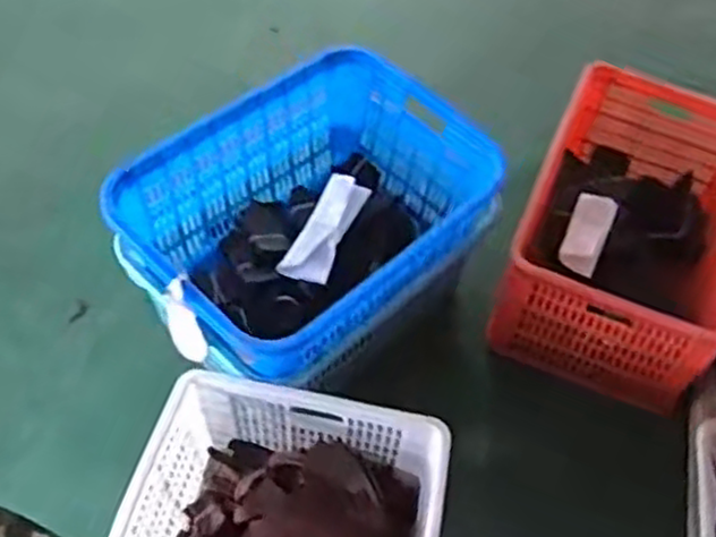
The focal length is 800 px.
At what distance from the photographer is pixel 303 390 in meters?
1.290

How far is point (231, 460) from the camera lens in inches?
55.31

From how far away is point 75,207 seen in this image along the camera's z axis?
1669mm

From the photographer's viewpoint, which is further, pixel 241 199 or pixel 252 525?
pixel 241 199

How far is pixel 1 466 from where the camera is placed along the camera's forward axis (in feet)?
4.915

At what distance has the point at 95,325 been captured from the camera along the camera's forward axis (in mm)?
1587

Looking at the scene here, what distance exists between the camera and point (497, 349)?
5.197ft

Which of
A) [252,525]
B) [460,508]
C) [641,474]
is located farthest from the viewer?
[460,508]

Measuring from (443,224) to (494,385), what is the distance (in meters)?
0.462

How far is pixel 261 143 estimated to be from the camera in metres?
1.472

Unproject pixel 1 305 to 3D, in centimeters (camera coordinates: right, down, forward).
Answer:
(-67.9, 7.4, 159.1)

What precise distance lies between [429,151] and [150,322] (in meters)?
0.630

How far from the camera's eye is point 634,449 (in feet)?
4.708

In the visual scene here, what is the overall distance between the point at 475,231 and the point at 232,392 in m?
0.517

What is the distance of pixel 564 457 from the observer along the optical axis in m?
1.490

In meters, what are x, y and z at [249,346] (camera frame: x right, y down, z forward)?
(-0.152, 0.113, 1.159)

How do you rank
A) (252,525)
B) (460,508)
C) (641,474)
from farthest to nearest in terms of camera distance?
1. (460,508)
2. (641,474)
3. (252,525)

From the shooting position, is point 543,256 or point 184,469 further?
point 543,256

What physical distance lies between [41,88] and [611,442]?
1484mm

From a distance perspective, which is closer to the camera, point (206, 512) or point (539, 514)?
point (206, 512)

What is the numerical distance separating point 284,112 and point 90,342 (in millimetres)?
583

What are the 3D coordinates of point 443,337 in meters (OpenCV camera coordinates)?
(0.181, 0.144, 1.648)

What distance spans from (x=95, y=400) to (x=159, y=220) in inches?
15.82
